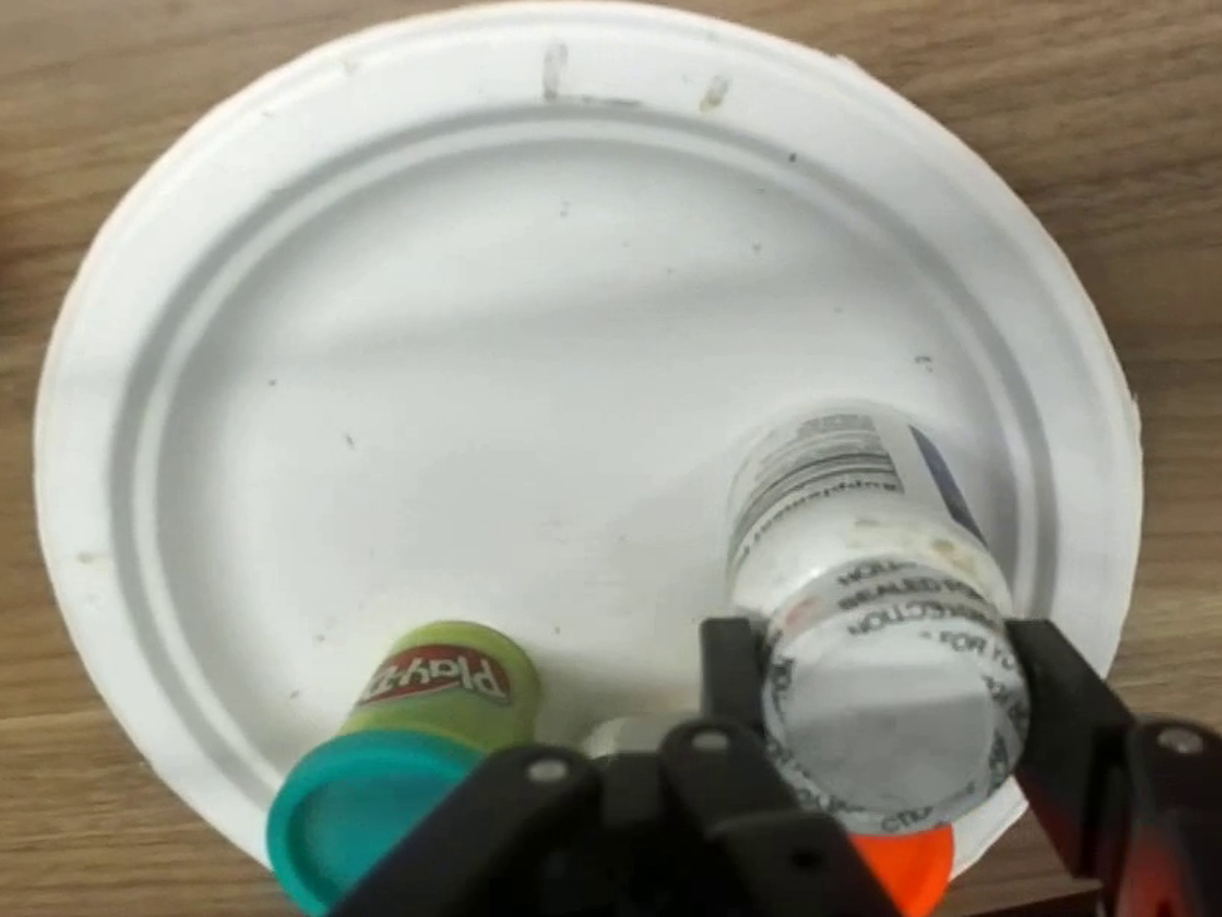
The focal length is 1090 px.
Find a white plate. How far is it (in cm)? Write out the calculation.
Location: (556, 234)
Opposite edges: (38, 507), (1070, 271)
Apparent span = sqrt((1070 - 38)^2 + (507 - 271)^2) = 1059 px
Physical span: about 19.9 cm
Distance from the camera = focal length * physical span / apparent span = 1090 * 19.9 / 1059 = 20.5 cm
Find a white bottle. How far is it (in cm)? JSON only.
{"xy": [861, 568], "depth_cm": 15.7}
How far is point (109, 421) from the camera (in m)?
0.205
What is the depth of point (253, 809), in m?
0.250
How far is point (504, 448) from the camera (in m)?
0.226
